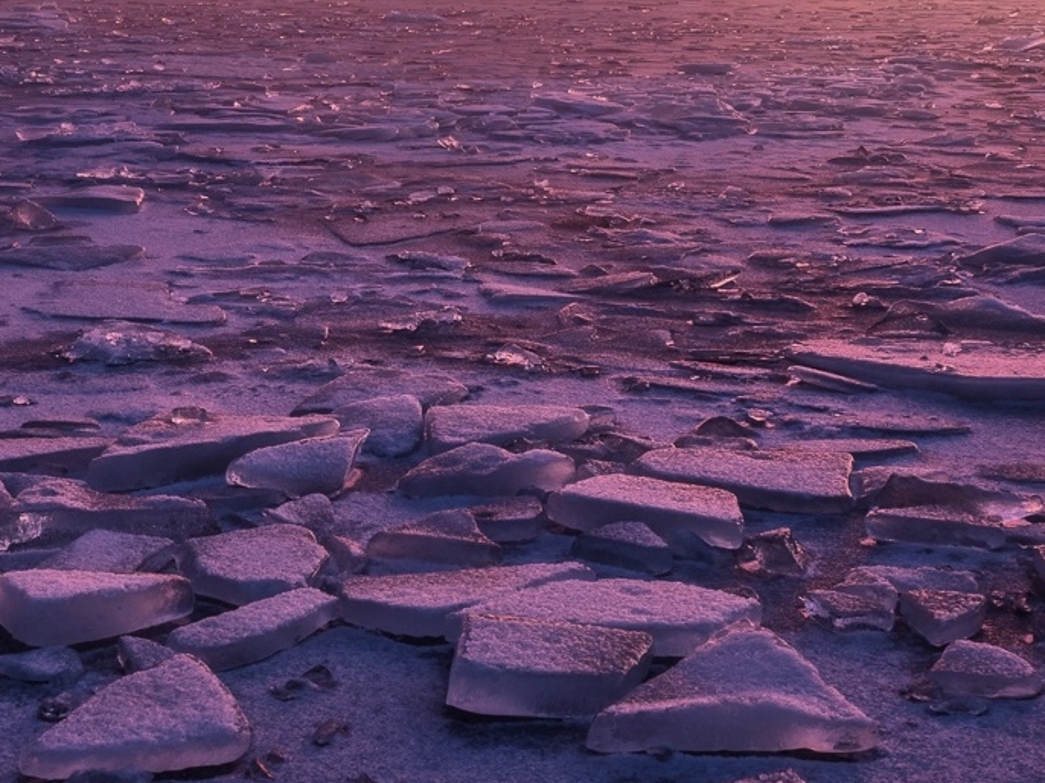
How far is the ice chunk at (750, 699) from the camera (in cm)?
178.2
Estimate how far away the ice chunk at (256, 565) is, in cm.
224.6
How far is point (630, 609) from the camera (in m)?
2.07
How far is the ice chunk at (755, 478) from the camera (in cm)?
256.4
